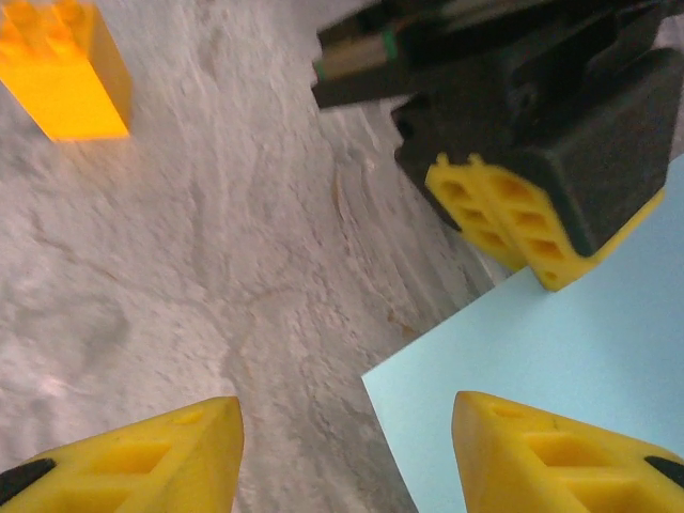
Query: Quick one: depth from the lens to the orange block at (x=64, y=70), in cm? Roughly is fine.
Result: About 14 cm.
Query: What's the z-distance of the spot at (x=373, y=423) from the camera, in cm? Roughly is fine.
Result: About 14 cm.
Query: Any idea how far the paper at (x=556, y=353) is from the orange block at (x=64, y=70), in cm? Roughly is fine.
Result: About 19 cm.
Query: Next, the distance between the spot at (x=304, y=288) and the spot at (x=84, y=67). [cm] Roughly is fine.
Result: About 11 cm.
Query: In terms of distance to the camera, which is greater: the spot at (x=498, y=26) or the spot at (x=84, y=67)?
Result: The spot at (x=84, y=67).
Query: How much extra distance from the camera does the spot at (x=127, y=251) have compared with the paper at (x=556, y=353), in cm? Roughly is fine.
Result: About 2 cm.
